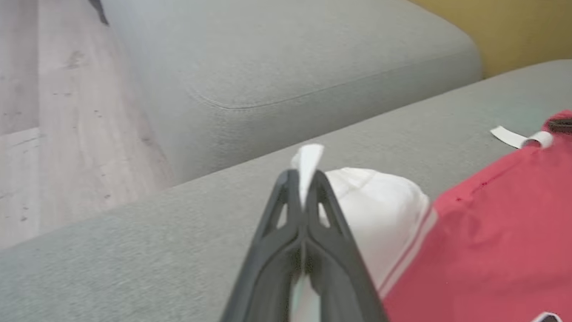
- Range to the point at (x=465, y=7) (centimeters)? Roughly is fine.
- 70 cm from the camera.
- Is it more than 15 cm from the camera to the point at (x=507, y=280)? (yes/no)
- yes
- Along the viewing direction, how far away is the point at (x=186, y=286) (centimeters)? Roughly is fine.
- 24 cm.
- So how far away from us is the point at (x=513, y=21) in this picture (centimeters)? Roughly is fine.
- Around 64 cm.
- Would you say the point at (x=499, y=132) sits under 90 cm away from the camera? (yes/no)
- yes
